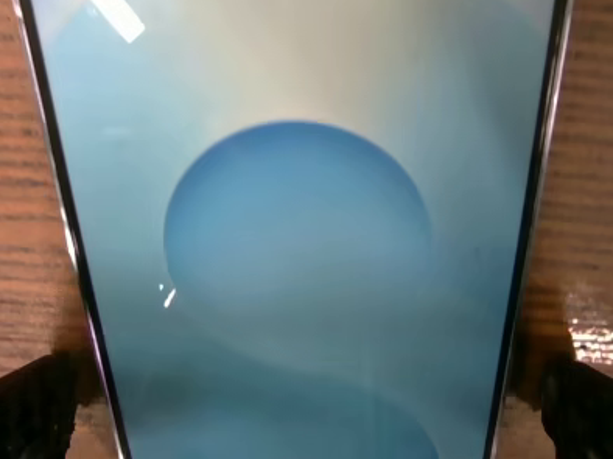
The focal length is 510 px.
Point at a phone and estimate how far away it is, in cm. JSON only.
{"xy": [297, 72], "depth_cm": 7.1}
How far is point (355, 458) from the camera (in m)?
0.099
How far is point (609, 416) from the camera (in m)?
0.078
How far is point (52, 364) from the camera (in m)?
0.088
